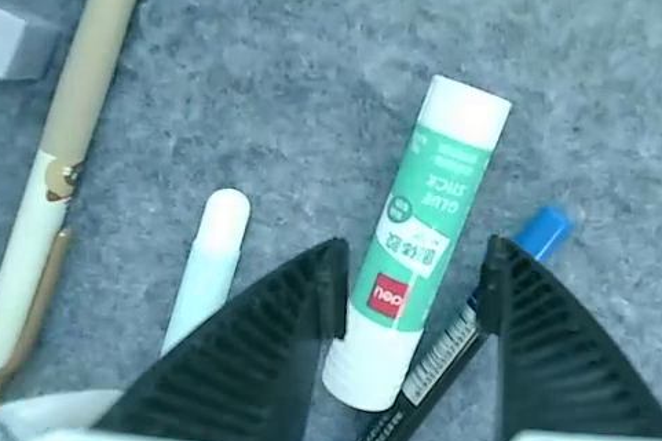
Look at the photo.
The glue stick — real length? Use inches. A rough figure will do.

Roughly 3 in

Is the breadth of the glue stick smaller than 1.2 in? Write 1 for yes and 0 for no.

1

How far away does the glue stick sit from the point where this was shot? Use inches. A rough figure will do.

Roughly 6 in

